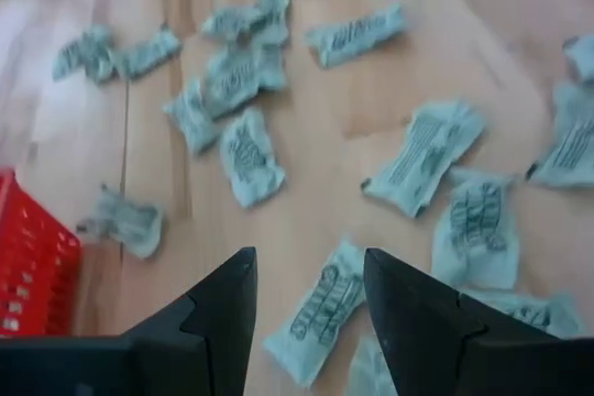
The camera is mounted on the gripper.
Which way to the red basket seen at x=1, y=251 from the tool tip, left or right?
My answer: left.
